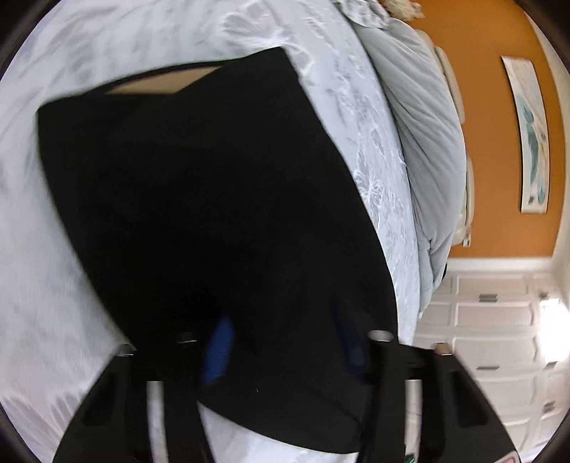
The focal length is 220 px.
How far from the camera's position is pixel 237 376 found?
0.12m

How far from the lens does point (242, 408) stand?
122 mm

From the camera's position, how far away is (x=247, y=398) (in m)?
0.12

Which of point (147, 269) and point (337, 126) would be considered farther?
point (337, 126)

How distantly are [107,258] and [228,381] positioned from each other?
10.2cm

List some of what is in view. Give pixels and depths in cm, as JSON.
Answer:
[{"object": "pants", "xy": [221, 214], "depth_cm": 11.4}, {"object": "duvet", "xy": [428, 142], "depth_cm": 59.9}]

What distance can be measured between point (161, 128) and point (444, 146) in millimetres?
833

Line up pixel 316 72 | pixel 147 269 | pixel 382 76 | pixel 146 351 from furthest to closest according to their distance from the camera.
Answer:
pixel 382 76, pixel 316 72, pixel 147 269, pixel 146 351

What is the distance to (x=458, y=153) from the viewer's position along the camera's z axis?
23.02 inches

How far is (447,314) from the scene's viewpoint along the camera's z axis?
1646 millimetres

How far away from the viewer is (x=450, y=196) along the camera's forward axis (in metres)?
0.69

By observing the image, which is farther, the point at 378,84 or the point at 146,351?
the point at 378,84

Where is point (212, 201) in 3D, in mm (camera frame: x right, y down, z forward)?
(-38, -20, 109)

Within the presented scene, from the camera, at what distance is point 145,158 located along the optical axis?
7.9 centimetres

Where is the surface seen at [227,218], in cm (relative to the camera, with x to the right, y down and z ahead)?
(-3.2, -1.1, 11.8)

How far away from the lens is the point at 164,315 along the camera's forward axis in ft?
0.29

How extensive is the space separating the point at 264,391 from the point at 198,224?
128 millimetres
